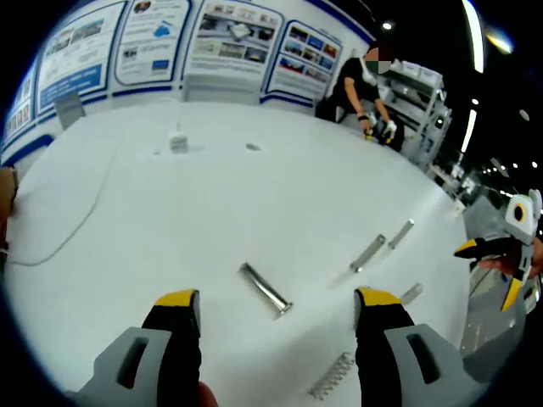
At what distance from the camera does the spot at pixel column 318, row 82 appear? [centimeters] 203.5 cm.
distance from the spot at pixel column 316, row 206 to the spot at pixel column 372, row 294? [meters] 0.197 m.
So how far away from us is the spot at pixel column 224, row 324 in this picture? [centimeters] 12.0 cm.
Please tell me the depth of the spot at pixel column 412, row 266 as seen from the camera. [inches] 9.0 in.
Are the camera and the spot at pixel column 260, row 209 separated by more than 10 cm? Yes.
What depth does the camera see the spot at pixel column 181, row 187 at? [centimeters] 22.8 cm.
